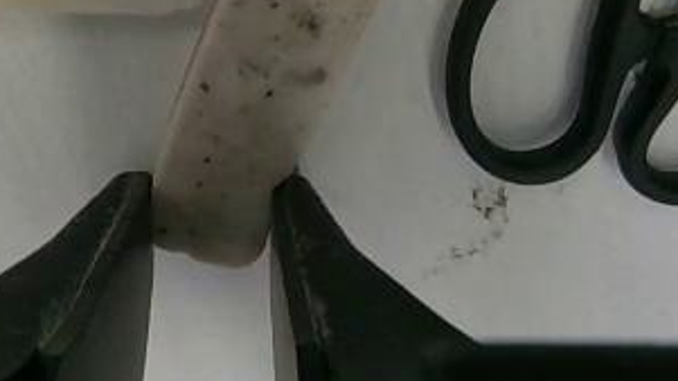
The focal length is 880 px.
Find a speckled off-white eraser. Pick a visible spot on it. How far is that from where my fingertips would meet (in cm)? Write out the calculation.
Where the fingertips would meet: pixel (215, 195), depth ≈ 14.9 cm
Speckled off-white eraser: pixel (269, 71), depth ≈ 12.7 cm
Ahead = object depth - fingertip depth = 12.7 - 14.9 = -2.2 cm
Right of the fingertips ≈ 0.8 cm
Down from the fingertips ≈ -2.0 cm
Straight-line distance = √(ahead² + right² + down²) = √((-2.2)² + 0.8² + (-2.0)²) = 3.1 cm
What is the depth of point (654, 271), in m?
0.158
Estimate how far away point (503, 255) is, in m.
0.156
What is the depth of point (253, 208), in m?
0.139
